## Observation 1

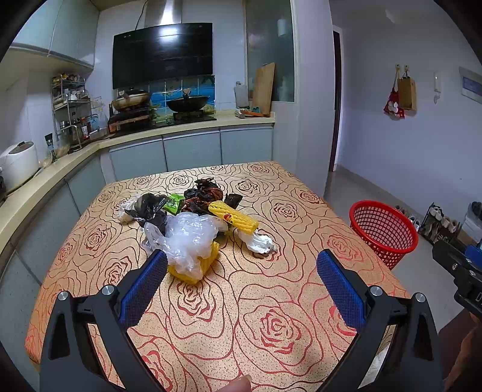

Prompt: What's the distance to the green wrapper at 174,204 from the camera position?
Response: 39.9 cm

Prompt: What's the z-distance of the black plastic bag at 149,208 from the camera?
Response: 23.7 cm

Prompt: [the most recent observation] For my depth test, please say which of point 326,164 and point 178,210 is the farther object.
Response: point 326,164

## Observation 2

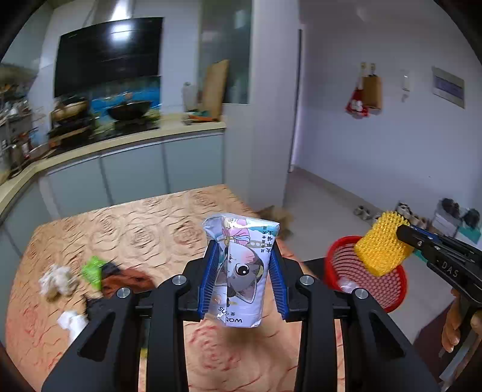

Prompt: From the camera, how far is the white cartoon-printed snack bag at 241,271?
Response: 10.4 cm

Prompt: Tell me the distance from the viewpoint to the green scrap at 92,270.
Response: 22.4 cm

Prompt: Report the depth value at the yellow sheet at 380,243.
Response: 16.6 cm

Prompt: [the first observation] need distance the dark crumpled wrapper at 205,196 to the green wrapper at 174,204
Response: 11.4 cm

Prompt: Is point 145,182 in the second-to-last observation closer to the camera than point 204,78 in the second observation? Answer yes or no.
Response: yes

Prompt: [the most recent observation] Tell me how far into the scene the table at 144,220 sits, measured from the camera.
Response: 39.1 cm

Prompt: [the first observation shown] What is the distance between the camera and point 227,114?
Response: 149.0 cm

